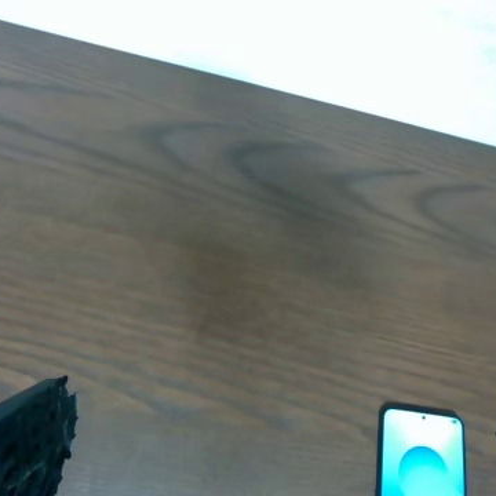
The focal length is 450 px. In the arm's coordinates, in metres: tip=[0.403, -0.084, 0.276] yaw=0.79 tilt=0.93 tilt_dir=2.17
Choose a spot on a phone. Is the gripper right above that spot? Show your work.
Phone: at (422, 455)
Spot straight below the gripper: (201, 447)
Offset right in the image ≈ 0.180 m
Offset up in the image ≈ -0.004 m
Image right, in the arm's axes = (cos(yaw), sin(yaw)) = (cos(0.79), sin(0.79)) = (0.704, 0.710)
Image up, in the arm's axes = (-sin(yaw), cos(yaw)) = (-0.710, 0.704)
Move = offset right * image right + offset up * image up = 0.180 * (0.704, 0.710) + (-0.004) * (-0.710, 0.704) = (0.130, 0.125) m
Target = tip + move = (0.403, -0.084) + (0.130, 0.125) = (0.533, 0.041) m
Distance to move = sqrt(0.130^2 + 0.125^2) = 0.180 m
Lined up (within 0.02 m)? 0.180 >= 0.02, so no
